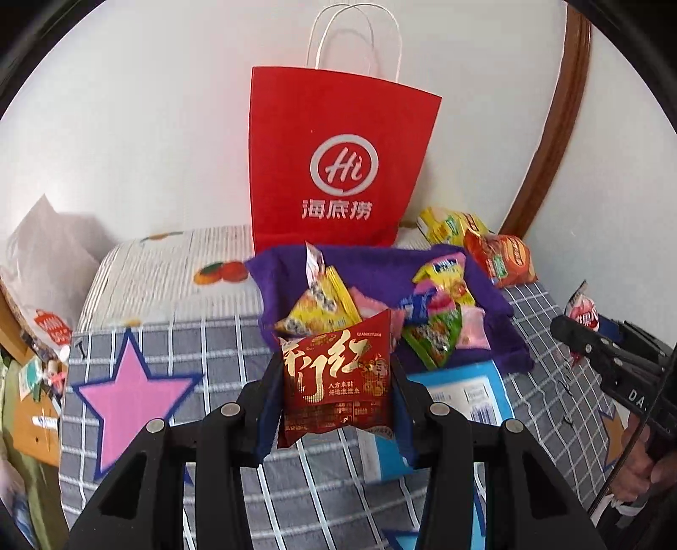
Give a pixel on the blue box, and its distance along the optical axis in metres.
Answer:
(463, 391), 0.213 metres

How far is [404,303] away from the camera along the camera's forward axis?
33.0 cm

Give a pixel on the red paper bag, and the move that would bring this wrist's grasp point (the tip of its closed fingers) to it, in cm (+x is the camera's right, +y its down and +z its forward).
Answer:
[339, 165], offset (0.7, -18.9, 15.4)

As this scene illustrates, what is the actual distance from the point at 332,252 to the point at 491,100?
46.8 cm

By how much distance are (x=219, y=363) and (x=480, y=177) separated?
0.631 metres

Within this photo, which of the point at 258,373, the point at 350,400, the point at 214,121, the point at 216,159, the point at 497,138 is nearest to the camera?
the point at 350,400

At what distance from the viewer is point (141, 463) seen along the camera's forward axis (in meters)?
0.047

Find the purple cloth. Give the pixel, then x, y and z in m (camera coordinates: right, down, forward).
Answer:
(372, 262), at (0.058, -0.046, 0.380)

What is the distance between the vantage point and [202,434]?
0.060 m

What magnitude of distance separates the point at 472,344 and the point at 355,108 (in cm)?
32.4

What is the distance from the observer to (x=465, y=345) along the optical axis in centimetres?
30.9

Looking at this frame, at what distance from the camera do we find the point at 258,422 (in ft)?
0.231

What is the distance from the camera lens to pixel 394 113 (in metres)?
0.242

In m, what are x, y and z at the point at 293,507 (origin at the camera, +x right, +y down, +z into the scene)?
(-0.036, 0.191, 0.172)

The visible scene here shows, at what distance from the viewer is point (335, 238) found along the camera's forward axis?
0.375 meters

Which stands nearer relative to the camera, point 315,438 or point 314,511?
point 314,511

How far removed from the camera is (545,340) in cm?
34.9

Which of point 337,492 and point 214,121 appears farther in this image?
point 214,121

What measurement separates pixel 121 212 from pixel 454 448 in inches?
20.68

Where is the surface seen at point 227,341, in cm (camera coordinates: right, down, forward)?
(-12.1, 5.4, 27.7)
